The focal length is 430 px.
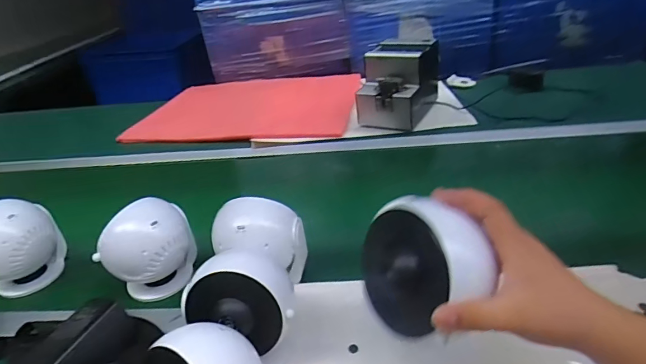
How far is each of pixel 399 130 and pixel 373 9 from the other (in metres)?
0.511

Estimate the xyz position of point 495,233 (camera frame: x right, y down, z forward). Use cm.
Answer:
(12.0, 3.6, 30.0)

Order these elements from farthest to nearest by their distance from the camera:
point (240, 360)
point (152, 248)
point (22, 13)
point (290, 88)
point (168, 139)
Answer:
point (22, 13), point (290, 88), point (168, 139), point (152, 248), point (240, 360)

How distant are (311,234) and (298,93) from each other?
1.759ft

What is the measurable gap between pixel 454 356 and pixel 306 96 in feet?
2.741

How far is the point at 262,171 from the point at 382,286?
1.213 metres

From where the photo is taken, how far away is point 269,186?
1517 mm

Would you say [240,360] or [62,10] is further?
[62,10]

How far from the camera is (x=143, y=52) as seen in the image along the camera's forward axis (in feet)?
6.996

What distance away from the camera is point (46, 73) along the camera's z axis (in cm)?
229.4

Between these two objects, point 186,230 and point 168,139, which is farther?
point 168,139

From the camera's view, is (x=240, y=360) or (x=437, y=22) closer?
(x=240, y=360)

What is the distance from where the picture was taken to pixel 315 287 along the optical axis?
0.521 m

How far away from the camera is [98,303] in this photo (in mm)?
484

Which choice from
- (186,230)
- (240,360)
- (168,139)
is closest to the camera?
(240,360)

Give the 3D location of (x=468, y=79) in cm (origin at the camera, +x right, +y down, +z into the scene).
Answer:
(38.4, -27.0, 113.5)

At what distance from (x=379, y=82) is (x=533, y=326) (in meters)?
0.711

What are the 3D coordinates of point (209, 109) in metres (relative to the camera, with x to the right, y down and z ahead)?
(-0.309, -0.197, 1.169)

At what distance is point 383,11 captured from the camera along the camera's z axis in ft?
4.048

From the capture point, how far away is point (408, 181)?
1.197 meters

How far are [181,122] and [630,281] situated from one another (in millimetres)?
996

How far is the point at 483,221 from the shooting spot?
0.306 metres

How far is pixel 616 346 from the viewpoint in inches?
10.32
